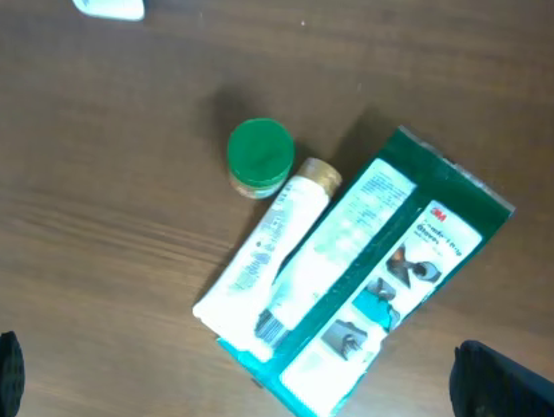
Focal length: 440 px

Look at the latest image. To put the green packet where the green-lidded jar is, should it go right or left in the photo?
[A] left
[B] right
A
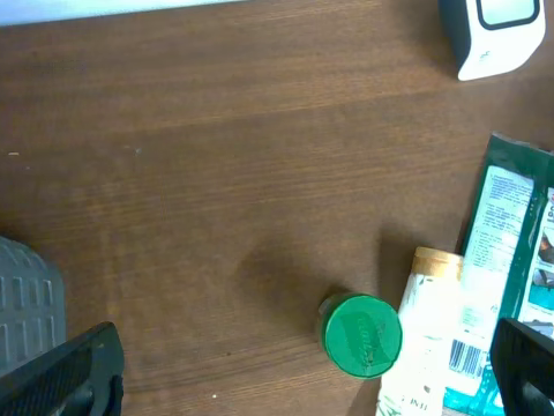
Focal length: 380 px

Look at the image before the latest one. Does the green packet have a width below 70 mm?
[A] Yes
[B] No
B
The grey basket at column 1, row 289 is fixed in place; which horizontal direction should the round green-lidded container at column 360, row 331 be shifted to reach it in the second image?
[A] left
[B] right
A
